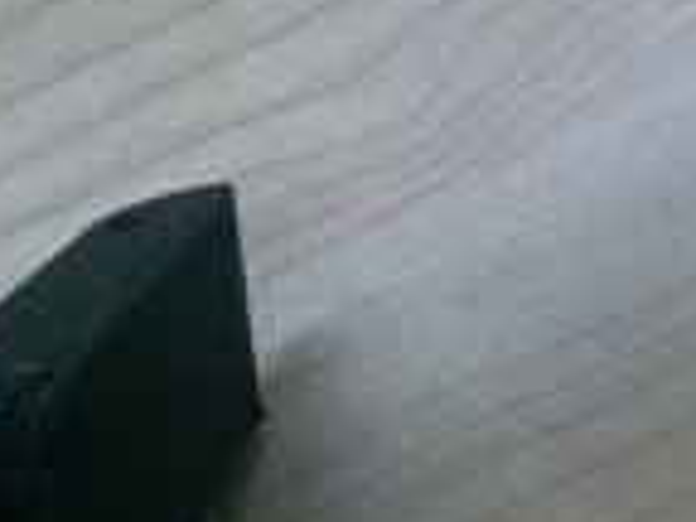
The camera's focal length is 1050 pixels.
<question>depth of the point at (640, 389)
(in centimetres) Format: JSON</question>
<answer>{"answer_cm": 9.8}</answer>
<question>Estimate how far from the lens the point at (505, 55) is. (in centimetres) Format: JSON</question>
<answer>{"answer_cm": 11.8}</answer>
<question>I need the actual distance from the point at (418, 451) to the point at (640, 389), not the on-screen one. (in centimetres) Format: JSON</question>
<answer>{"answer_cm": 2.2}</answer>
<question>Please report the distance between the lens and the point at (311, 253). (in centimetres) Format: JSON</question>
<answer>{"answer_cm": 11.2}</answer>
